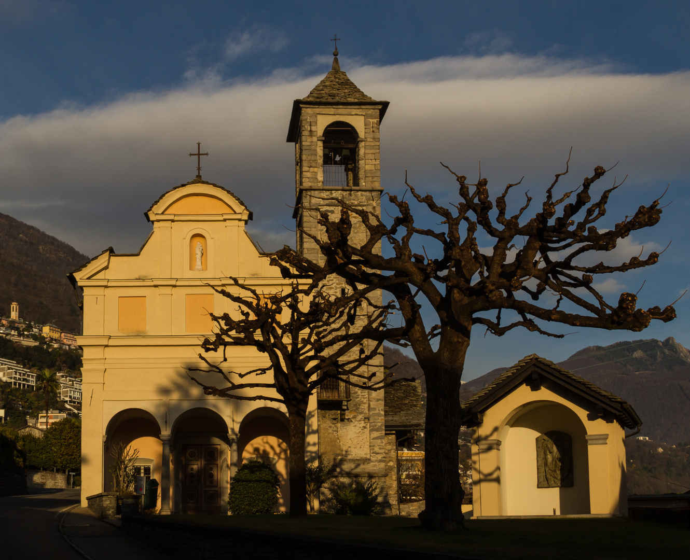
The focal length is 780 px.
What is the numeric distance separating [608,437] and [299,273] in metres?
9.02

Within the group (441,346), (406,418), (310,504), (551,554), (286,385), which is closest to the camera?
(551,554)

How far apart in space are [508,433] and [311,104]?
1718cm

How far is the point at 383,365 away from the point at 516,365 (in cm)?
884

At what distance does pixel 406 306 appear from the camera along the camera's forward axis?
13844 mm

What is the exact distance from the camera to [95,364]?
92.9ft

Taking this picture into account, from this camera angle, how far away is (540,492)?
2102cm

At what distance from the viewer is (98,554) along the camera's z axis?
15.6 meters

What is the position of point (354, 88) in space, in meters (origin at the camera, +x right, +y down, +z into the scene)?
(0.41, -8.24, 33.75)

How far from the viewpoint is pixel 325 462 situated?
2909 centimetres

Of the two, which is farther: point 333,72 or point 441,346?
point 333,72

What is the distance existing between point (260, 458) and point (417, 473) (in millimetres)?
11028

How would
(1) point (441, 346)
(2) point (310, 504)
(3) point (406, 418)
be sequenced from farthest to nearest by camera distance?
(3) point (406, 418) > (2) point (310, 504) > (1) point (441, 346)

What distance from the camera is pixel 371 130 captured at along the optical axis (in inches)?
1284

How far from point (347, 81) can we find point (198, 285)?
460 inches

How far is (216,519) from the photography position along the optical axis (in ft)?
54.5

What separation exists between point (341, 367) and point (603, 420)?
6.61 m

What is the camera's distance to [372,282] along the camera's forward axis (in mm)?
14180

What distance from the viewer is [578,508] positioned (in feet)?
67.3

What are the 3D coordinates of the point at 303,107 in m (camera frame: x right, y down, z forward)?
(-1.71, -7.19, 32.62)

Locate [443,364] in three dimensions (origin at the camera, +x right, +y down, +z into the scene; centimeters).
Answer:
(162, 140, 1294)

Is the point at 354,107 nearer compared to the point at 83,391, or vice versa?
the point at 83,391
